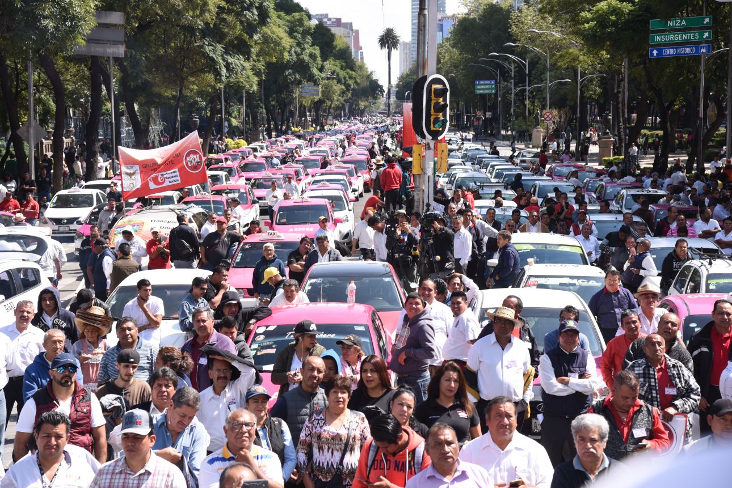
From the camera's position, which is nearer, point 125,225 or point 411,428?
point 411,428

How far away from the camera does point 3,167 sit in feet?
136

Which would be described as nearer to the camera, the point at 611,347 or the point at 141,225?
the point at 611,347

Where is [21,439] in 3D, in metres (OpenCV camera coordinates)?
(-2.39, 1.36, 6.93)

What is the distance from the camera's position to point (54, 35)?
28188mm

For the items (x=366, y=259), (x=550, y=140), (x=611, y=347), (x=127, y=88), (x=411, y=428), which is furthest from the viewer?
(x=550, y=140)

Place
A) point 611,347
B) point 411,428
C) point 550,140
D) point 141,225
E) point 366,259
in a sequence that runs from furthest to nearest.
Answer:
point 550,140 → point 141,225 → point 366,259 → point 611,347 → point 411,428

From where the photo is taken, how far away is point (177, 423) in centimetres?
649

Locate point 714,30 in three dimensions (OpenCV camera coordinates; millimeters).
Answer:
(12532, -7701, 35938)

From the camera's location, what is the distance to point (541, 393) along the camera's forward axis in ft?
26.9

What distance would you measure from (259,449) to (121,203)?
19.9 meters

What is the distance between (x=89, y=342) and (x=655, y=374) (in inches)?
199

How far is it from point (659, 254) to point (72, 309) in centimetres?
881

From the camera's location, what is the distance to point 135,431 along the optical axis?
5.70 m

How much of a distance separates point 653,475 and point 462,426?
4.76 metres

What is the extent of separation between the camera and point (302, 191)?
32875 millimetres

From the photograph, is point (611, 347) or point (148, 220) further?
point (148, 220)

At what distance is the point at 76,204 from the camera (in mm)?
28453

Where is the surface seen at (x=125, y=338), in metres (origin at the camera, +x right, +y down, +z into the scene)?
(-2.08, 0.82, 8.63)

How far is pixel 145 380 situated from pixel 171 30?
120ft

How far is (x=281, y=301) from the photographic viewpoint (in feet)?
37.4

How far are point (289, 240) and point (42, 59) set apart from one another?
65.8 feet

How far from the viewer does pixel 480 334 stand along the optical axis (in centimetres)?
883
